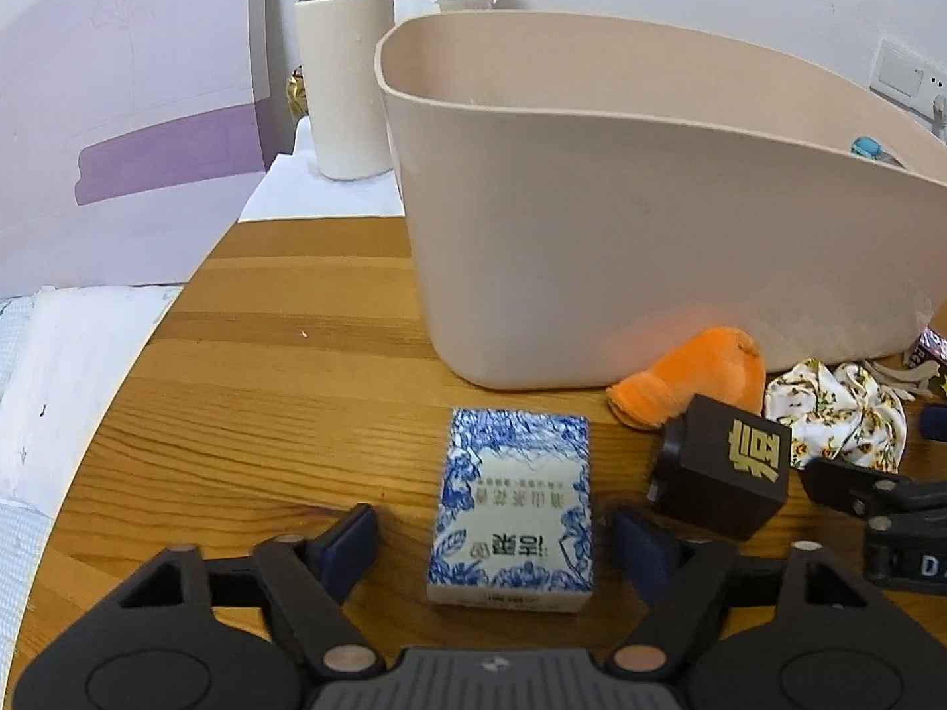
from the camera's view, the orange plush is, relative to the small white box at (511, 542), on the right.
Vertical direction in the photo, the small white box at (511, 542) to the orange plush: up.
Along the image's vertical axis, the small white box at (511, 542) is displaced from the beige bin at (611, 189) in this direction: down.
